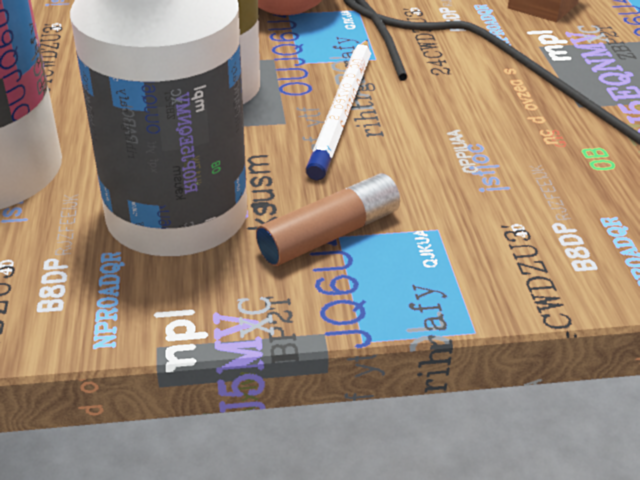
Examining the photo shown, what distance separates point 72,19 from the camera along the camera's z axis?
337 millimetres

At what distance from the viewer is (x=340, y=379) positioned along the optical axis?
1.155 feet

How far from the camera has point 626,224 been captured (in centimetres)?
40.6

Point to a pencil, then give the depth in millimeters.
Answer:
[338, 114], 457 millimeters

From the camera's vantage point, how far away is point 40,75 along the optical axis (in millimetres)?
401

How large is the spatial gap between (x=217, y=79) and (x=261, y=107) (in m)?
0.136

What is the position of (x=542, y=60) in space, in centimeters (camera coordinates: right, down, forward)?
(12.8, -10.4, 52.3)

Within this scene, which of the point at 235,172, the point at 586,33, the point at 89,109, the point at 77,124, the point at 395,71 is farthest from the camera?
the point at 586,33

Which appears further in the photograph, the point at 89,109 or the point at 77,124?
the point at 77,124

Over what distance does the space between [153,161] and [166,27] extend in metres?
0.056

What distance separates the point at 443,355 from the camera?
351 mm

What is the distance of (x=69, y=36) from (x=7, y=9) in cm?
17.5

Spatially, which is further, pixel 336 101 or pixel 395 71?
pixel 395 71

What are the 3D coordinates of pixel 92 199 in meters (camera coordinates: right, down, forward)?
(-0.104, -0.019, 0.415)

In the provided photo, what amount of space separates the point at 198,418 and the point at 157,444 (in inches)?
2.99

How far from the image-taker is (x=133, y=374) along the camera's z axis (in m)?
0.336

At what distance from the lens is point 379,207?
39.4 centimetres

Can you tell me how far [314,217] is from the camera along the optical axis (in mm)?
379
